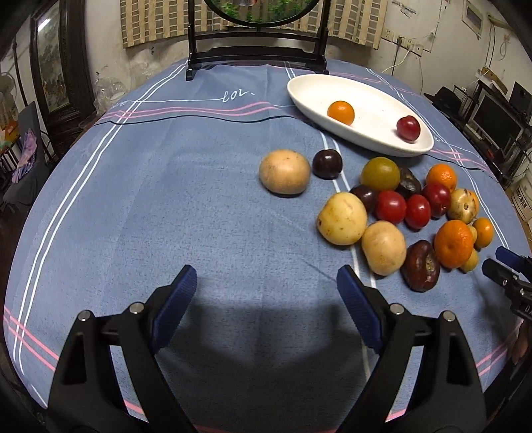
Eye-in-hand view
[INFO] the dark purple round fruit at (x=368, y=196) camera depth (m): 0.153
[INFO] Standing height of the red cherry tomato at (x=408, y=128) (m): 0.040
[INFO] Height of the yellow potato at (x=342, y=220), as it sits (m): 0.033
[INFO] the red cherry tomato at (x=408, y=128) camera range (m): 0.238
